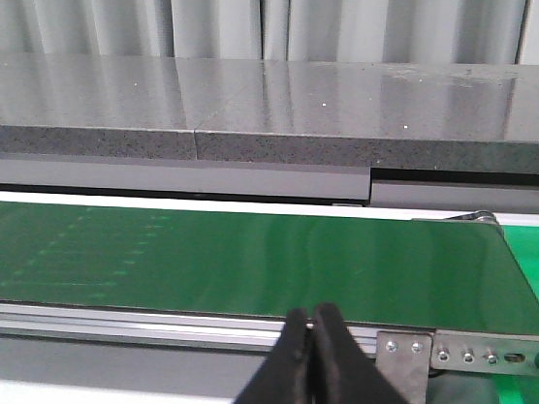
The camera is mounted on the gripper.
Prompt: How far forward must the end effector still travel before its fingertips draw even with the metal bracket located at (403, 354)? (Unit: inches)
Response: 6.1 inches from the fingertips.

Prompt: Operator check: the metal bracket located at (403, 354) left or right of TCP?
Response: The metal bracket located at (403, 354)? right.

